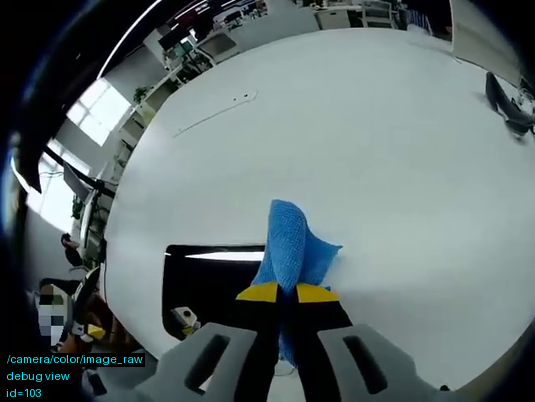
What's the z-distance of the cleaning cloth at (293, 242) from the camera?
0.113 m
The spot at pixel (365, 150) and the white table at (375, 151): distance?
0.014 m
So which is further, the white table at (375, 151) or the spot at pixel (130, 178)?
The spot at pixel (130, 178)
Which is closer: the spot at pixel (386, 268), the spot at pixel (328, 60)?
The spot at pixel (386, 268)
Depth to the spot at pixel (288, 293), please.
0.096 m
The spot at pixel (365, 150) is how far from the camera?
0.202 m
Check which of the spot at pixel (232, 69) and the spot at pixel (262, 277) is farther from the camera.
The spot at pixel (232, 69)
